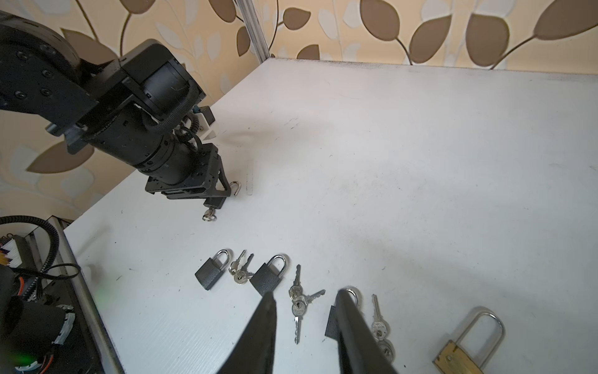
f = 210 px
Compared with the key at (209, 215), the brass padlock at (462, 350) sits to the right in the photo.
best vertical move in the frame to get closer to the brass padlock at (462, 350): down
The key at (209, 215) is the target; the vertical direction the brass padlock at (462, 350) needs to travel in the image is up.
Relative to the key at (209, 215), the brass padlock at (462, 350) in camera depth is closer.
